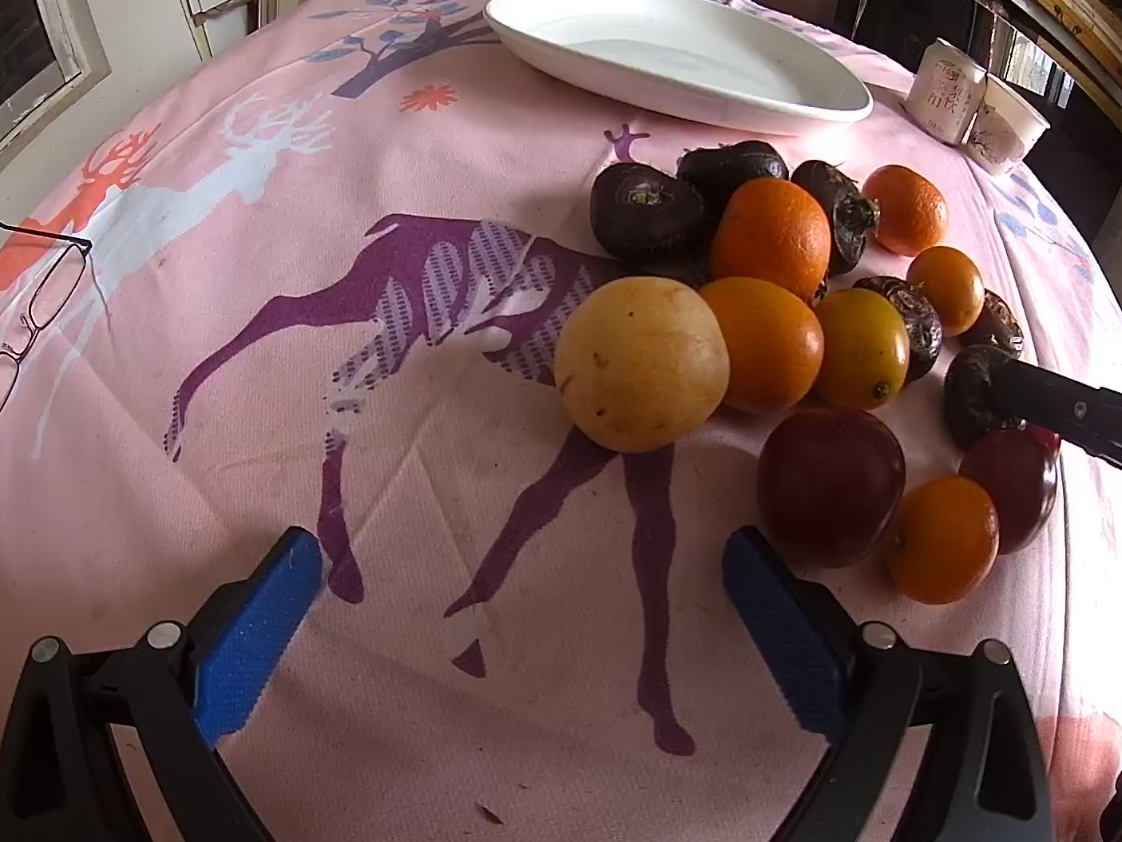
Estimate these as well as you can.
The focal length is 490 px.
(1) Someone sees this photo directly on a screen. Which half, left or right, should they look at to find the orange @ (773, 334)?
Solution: right
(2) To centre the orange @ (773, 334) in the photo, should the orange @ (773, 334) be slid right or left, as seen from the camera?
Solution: left
